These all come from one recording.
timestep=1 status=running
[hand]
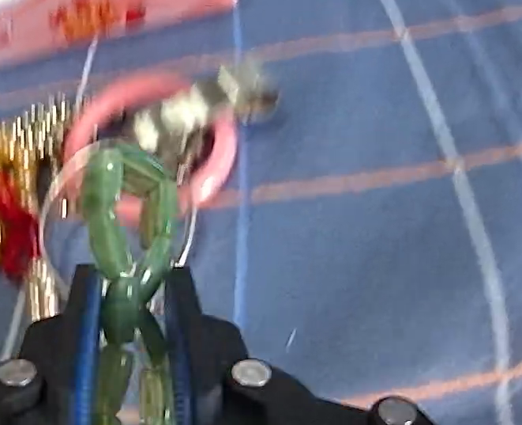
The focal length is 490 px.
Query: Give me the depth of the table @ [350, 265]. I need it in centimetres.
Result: 17.6
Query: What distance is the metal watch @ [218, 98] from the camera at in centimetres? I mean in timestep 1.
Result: 20.9
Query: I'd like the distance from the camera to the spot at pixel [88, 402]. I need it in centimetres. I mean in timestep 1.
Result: 7.2
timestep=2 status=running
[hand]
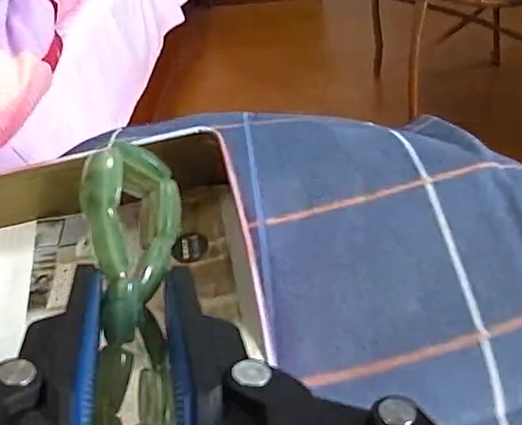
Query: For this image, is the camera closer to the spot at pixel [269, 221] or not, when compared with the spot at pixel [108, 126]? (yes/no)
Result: yes
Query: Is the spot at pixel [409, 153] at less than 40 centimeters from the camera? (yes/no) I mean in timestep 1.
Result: yes
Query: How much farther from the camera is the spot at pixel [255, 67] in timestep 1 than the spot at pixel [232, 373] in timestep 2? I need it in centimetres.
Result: 13.0
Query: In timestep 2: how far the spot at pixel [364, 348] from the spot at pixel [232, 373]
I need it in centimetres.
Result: 13.0
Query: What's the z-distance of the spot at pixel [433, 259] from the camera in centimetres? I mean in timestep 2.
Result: 22.1
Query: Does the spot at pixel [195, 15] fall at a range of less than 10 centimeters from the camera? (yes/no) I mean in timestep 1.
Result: no
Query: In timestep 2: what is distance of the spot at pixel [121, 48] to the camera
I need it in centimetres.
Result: 111.0
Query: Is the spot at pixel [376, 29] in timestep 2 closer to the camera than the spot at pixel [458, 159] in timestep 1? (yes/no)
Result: no
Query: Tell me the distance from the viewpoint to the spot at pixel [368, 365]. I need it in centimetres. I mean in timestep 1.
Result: 15.3
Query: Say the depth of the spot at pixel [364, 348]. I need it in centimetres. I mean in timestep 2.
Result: 19.8
